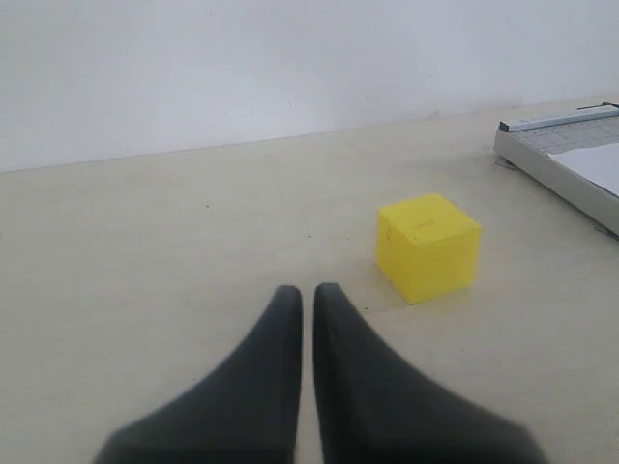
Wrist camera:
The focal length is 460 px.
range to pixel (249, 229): 47.8 centimetres.
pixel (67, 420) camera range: 30.5 centimetres.
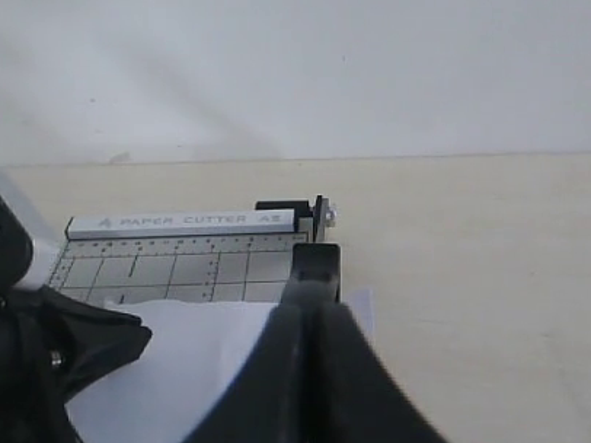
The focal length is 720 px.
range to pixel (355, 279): 52.1 centimetres.
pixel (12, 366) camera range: 32.1 centimetres.
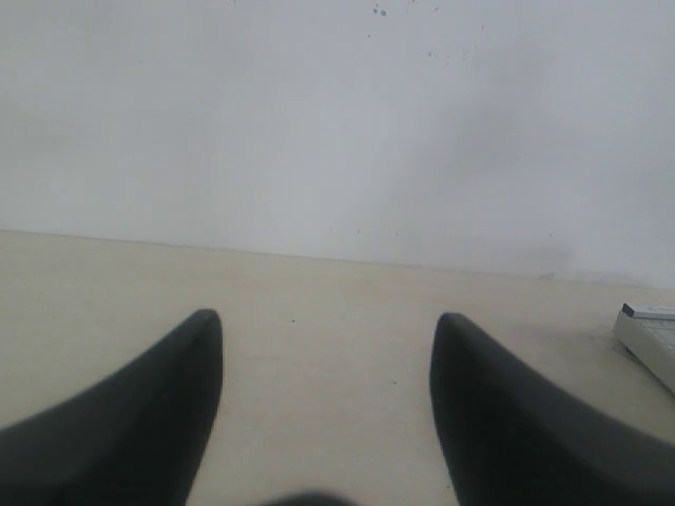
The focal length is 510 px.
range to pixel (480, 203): 67.7 centimetres.
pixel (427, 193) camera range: 66.8 centimetres.
